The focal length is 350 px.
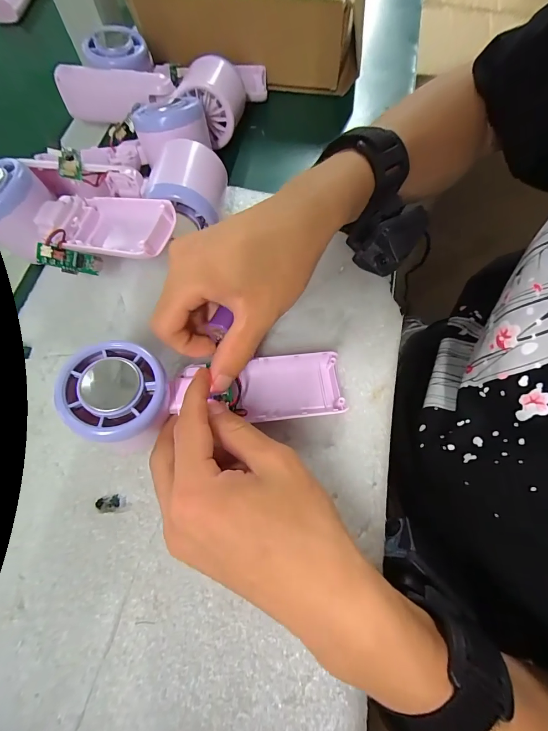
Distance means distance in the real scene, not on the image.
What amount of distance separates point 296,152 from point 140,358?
0.272 metres

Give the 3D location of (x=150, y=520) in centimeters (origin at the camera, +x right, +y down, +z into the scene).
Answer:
(-7.5, 9.4, 20.9)

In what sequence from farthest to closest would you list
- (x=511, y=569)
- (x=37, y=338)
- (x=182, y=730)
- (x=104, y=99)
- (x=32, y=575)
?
(x=104, y=99)
(x=37, y=338)
(x=511, y=569)
(x=32, y=575)
(x=182, y=730)

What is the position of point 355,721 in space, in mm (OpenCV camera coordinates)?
(42, 182, 177)

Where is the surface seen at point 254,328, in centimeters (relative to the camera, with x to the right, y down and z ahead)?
(-1.1, -2.1, 19.9)

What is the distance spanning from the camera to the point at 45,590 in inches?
7.63

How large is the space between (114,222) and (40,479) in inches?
7.07

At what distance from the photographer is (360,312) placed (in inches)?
10.09

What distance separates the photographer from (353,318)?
10.02 inches

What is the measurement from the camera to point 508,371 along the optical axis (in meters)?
0.218

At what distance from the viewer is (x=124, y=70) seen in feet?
0.987

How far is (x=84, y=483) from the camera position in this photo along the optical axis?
0.217m

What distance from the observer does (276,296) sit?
19.8 cm

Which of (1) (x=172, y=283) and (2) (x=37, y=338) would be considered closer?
(1) (x=172, y=283)

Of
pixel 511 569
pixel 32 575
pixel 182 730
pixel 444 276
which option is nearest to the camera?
pixel 182 730

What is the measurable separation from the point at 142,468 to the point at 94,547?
0.162 feet

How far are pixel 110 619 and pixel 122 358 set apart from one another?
0.143 metres

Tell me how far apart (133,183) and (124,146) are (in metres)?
0.061

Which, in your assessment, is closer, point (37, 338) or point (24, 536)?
point (24, 536)

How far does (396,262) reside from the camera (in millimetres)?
232

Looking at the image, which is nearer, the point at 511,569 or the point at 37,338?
the point at 511,569

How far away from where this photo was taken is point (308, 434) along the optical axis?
22.8 centimetres

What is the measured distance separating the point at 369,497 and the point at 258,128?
0.358 meters
